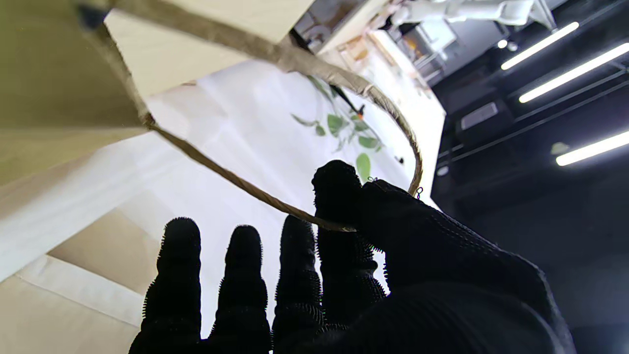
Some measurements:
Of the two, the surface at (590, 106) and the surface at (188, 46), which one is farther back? The surface at (590, 106)
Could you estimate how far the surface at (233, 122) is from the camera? About 65 centimetres
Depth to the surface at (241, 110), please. About 68 centimetres
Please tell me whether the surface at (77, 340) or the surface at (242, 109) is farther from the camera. The surface at (242, 109)
